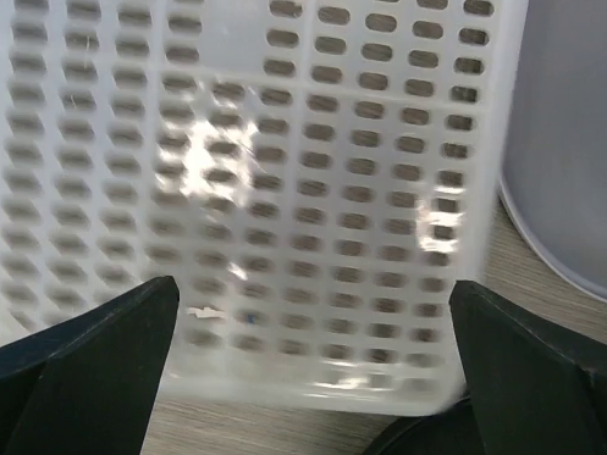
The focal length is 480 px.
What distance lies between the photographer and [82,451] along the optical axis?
0.307 feet

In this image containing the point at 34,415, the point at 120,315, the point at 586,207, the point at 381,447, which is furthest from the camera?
the point at 381,447

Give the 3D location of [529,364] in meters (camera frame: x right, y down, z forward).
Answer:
(0.045, 0.027, 0.093)

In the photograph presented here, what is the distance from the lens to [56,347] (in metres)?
0.091

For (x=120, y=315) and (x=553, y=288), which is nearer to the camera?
(x=120, y=315)

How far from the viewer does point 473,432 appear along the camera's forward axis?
26.1 centimetres

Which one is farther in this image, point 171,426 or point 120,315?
point 171,426

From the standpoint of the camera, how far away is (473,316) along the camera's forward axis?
5.02 inches

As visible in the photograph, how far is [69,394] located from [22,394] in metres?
0.014

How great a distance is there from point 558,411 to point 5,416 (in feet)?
0.294

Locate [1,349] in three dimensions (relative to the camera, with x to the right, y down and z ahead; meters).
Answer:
(-0.054, 0.022, 0.087)

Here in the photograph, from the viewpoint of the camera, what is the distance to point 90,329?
0.331ft

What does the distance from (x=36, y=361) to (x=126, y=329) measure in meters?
0.031

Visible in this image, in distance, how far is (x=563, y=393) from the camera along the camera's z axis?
0.080 meters

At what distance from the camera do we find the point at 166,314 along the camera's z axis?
0.473 ft

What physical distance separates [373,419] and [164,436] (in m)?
0.124

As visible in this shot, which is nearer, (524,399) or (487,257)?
(524,399)

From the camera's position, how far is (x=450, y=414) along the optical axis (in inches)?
10.73

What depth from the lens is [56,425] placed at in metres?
0.085

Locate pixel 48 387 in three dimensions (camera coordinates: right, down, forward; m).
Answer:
(-0.043, 0.027, 0.082)

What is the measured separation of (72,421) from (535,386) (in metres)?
0.088

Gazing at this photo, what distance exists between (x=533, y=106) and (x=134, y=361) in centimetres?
24.3

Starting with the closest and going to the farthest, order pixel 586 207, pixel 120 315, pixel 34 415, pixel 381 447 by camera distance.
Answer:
1. pixel 34 415
2. pixel 120 315
3. pixel 586 207
4. pixel 381 447
